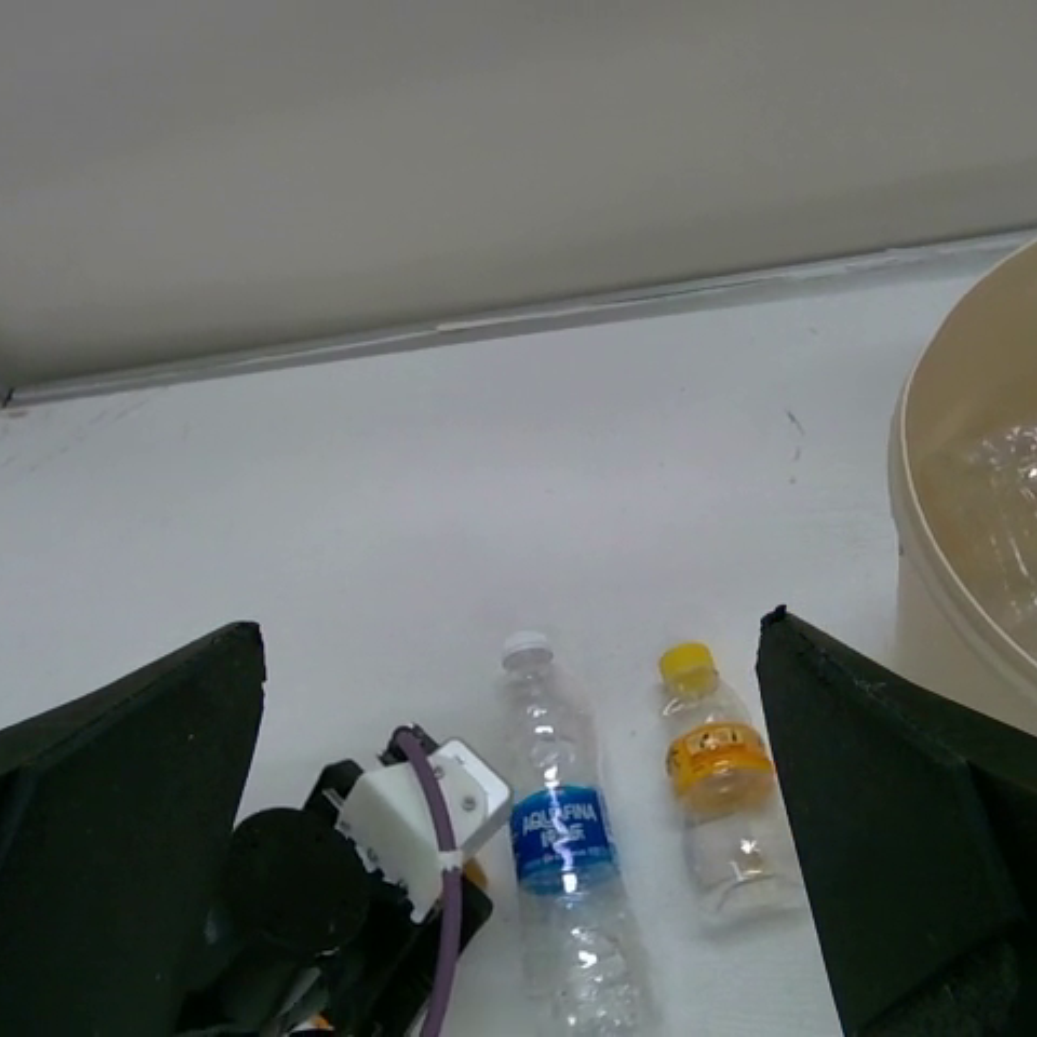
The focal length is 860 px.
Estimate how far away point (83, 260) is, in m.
0.779
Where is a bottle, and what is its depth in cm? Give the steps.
Position in the image: (586, 962)
Opposite edges: (512, 843), (608, 829)
Size in pixels = sqrt((608 - 512)^2 + (843 - 829)^2) = 97 px
Physical size ≈ 5.2 cm
Distance from the camera = focal length * physical size / size in pixels = 860 * 5.2 / 97 = 46.1 cm
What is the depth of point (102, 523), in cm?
76.1
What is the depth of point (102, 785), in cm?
9.4
